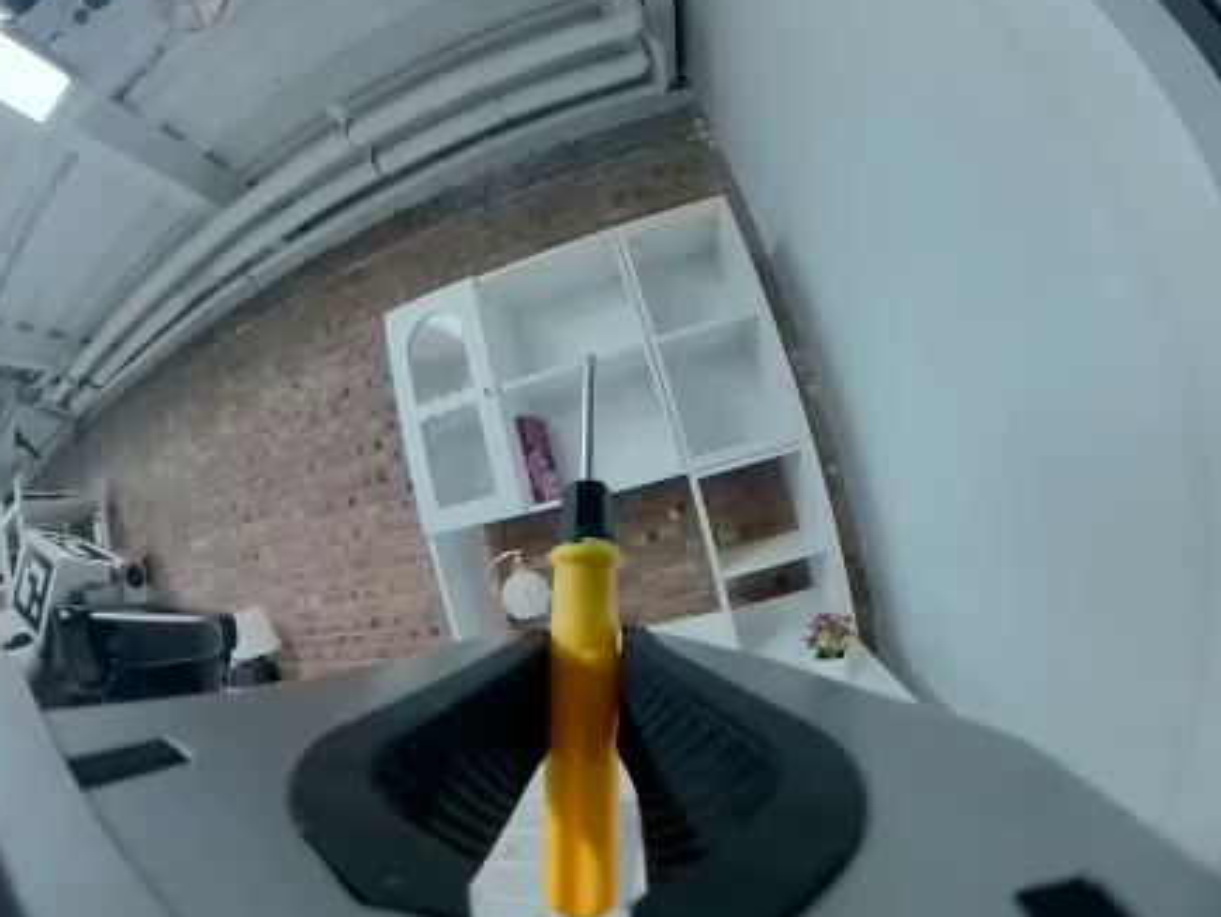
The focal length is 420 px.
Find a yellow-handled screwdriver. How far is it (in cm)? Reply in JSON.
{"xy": [583, 727], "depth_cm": 9.8}
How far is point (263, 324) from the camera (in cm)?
169.7
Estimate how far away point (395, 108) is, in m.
1.09
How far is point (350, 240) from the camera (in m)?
1.65
